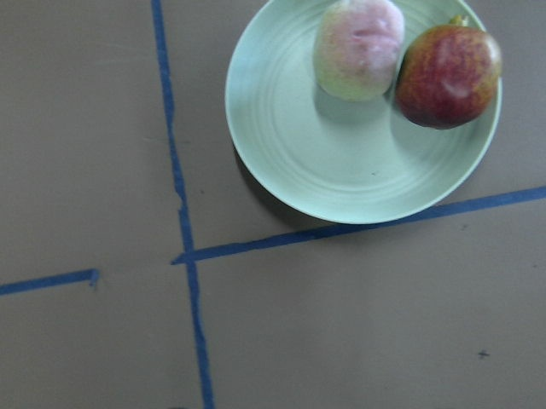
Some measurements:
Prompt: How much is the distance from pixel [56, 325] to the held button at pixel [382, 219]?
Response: Not found

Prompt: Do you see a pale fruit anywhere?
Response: Yes

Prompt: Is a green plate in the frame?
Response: Yes

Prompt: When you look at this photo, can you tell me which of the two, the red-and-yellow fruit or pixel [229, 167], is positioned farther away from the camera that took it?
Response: Pixel [229, 167]

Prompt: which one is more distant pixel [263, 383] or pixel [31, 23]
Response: Pixel [31, 23]

